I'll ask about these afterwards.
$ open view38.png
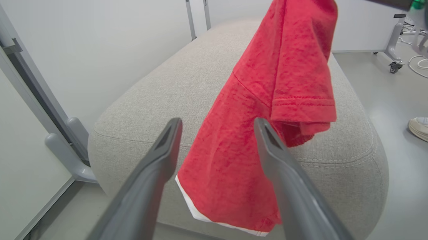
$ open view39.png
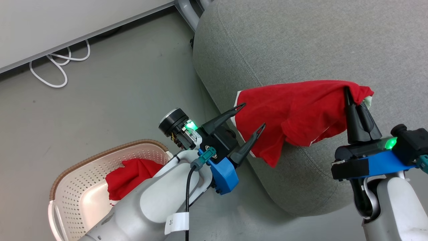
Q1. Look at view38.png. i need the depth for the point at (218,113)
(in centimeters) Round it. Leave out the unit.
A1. 18

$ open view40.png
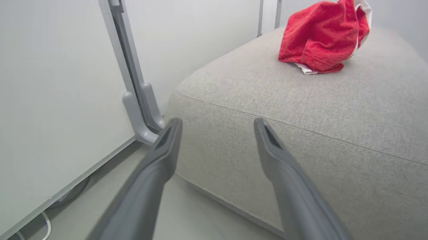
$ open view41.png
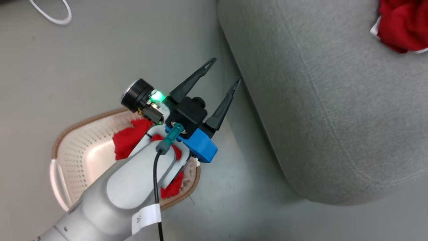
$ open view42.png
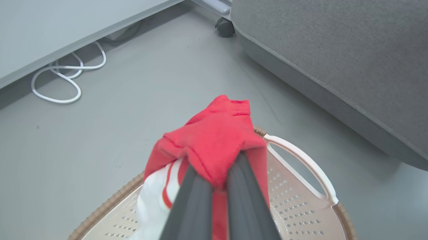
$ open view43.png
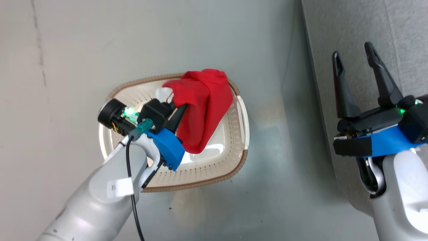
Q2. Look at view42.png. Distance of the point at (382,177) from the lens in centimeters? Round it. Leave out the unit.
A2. 37

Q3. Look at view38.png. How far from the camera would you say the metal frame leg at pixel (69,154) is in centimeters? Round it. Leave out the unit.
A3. 62

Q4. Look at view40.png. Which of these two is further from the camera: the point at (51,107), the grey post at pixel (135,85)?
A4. grey post at pixel (135,85)

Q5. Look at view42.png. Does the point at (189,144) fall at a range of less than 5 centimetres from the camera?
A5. No

